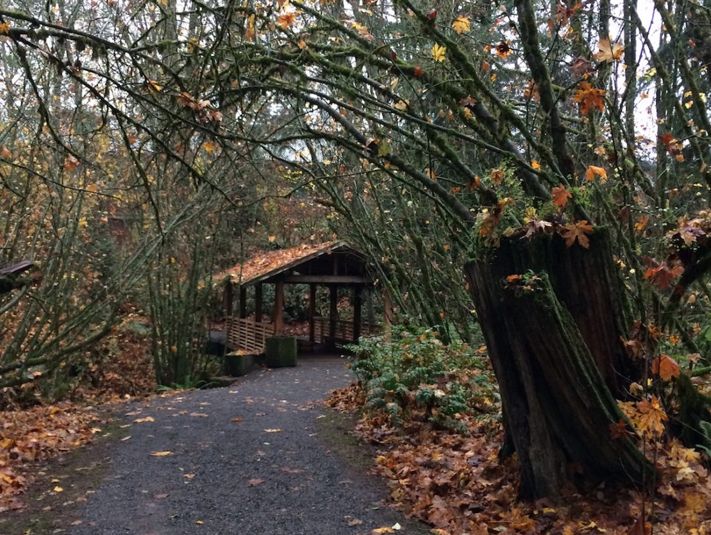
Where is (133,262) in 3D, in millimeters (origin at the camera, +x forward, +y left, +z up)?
(12831, 4601, 104)

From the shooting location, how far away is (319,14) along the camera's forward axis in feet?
22.3

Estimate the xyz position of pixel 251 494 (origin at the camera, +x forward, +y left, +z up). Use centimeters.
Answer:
(575, 96, -211)

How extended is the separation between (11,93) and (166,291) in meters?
9.22

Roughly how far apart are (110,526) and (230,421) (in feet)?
15.2

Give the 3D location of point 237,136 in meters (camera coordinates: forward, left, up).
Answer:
(6.03, 1.15, 1.28)

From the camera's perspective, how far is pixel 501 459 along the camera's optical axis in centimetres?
524

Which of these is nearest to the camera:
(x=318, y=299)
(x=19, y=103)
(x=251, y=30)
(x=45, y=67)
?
(x=251, y=30)

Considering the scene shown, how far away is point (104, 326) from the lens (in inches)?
464

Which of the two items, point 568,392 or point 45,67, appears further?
point 45,67

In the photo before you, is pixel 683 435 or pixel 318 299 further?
pixel 318 299

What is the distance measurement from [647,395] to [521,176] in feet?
7.43

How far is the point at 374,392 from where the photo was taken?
8.34 m

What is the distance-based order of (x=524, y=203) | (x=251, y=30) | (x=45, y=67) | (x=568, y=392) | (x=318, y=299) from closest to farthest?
(x=568, y=392) < (x=524, y=203) < (x=251, y=30) < (x=45, y=67) < (x=318, y=299)

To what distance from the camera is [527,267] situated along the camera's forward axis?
4484 mm

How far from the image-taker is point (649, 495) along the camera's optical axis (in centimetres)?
413

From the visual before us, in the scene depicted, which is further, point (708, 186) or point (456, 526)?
point (708, 186)

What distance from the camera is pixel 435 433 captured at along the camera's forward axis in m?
7.03

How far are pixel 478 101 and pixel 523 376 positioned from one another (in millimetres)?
2779

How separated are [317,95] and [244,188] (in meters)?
11.0

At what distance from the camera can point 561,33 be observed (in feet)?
27.2

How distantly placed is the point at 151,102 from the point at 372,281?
15.1 m

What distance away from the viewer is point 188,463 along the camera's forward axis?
692cm
